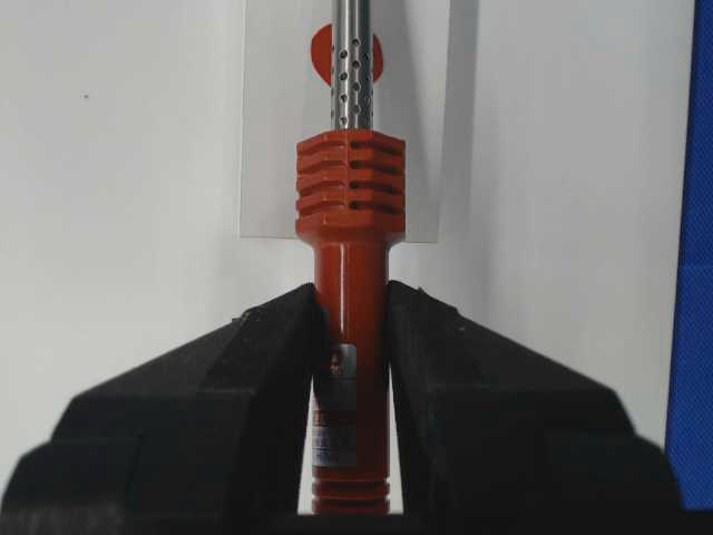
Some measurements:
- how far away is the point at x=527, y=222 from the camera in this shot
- 22.2 centimeters.
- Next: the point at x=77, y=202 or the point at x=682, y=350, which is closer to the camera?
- The point at x=77, y=202.
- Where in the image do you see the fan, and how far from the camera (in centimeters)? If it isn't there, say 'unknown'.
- unknown
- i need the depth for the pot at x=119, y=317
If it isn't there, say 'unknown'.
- unknown
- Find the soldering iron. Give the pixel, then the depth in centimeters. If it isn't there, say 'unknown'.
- x=350, y=191, 15.1 centimeters
